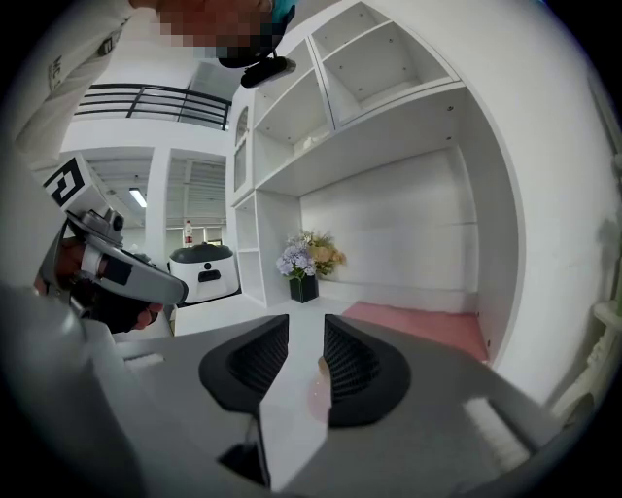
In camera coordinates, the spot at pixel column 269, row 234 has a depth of 606 millimetres.
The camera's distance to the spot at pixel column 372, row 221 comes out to 492 millimetres.
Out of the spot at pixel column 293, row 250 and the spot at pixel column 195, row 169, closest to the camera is the spot at pixel column 293, row 250.
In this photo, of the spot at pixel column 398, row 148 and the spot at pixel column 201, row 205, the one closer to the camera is the spot at pixel column 398, row 148.
